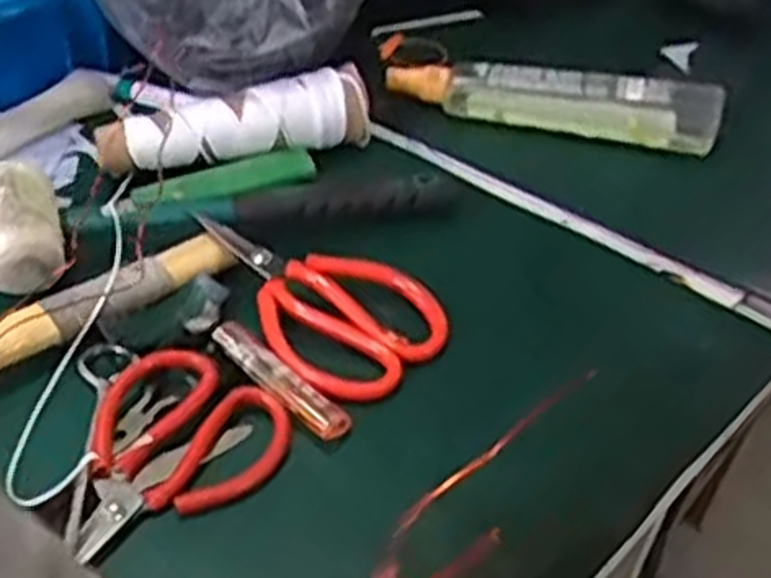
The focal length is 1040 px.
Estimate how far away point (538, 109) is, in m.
0.691
